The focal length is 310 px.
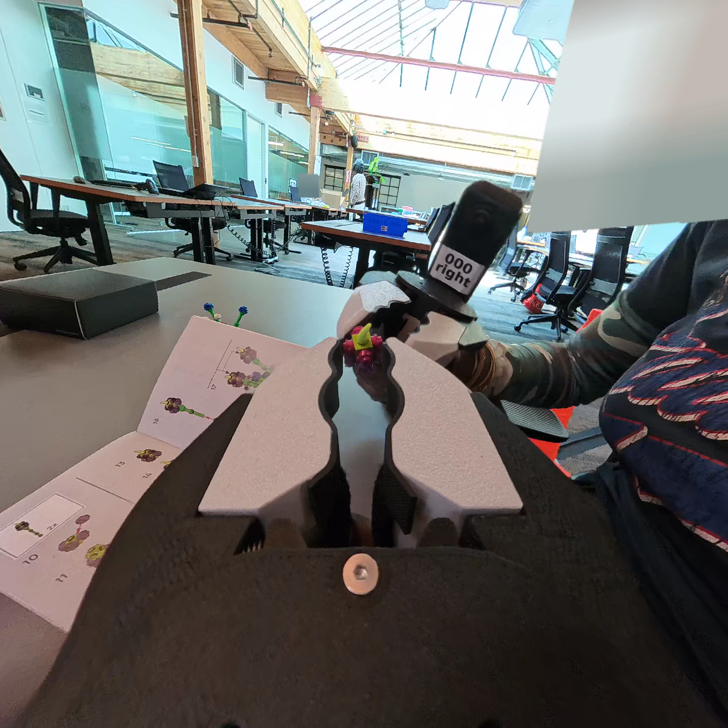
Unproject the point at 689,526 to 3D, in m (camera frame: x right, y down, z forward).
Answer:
(0.178, 0.089, 0.167)

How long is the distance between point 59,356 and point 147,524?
1.229 feet

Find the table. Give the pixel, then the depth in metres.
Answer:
(79, 378), 0.289 metres

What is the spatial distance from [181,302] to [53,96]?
19.496 feet

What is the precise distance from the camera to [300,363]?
0.108 meters

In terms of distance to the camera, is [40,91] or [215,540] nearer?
[215,540]

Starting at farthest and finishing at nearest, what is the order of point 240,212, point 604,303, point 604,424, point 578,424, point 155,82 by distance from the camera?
point 155,82 → point 240,212 → point 604,303 → point 578,424 → point 604,424

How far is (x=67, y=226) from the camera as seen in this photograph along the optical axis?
246.7cm

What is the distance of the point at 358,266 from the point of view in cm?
185.0

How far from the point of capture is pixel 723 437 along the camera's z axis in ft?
0.531

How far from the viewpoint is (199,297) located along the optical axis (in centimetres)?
54.6

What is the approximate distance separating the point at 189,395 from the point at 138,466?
0.184 feet

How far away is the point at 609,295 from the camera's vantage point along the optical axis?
204.9cm

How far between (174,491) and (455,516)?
60mm

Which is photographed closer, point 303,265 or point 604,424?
point 604,424

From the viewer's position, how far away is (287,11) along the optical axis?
184.87 inches

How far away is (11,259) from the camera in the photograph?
9.110 ft

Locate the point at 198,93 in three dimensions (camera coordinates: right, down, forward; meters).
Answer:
(-1.946, -3.170, 3.584)
